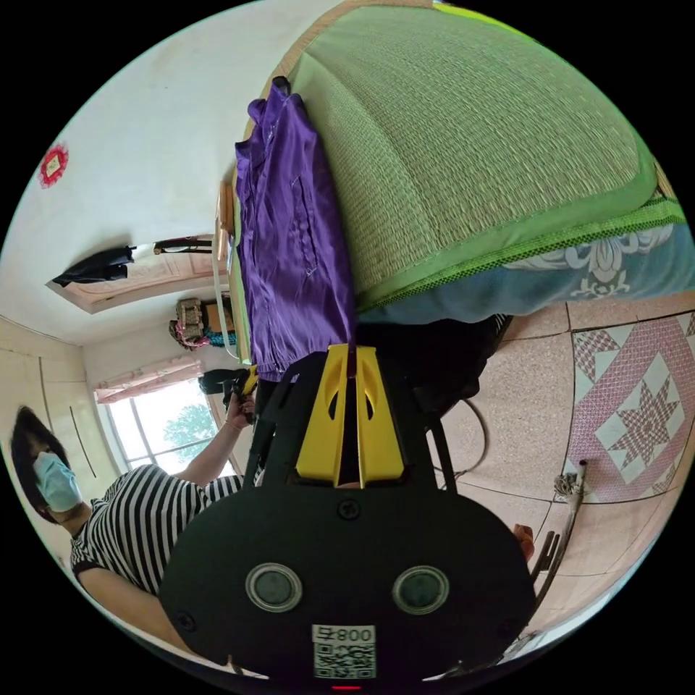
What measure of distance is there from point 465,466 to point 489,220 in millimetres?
925

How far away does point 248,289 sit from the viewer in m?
0.589

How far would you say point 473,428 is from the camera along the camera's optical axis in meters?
0.658

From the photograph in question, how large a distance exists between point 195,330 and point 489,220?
106.40 inches

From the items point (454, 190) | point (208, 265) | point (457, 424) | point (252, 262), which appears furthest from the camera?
point (208, 265)

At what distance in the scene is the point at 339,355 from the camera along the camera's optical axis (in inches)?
4.39

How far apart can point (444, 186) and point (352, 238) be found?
10.1 cm

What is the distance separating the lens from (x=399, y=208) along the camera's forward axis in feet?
0.435

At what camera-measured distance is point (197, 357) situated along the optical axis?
248.6cm

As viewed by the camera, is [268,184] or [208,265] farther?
[208,265]

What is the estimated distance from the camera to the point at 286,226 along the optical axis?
0.271 meters

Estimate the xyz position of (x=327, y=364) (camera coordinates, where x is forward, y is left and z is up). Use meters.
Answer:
(0.103, 0.012, -0.005)

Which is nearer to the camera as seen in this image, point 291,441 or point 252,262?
point 291,441

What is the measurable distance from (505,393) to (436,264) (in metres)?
0.632

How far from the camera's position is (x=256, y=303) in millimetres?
493

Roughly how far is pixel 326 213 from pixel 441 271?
127 mm

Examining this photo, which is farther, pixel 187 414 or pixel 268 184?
pixel 187 414

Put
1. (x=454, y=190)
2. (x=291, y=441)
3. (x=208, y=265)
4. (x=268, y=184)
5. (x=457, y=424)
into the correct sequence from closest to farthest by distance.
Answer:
1. (x=291, y=441)
2. (x=454, y=190)
3. (x=268, y=184)
4. (x=457, y=424)
5. (x=208, y=265)

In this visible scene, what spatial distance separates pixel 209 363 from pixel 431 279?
329.3 centimetres

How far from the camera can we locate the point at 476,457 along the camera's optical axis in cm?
65.9

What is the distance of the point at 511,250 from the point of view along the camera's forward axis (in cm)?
8.4

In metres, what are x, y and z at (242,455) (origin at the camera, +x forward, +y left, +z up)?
(2.867, 1.812, -1.682)

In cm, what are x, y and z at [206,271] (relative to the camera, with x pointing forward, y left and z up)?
(175.4, 154.7, 88.8)
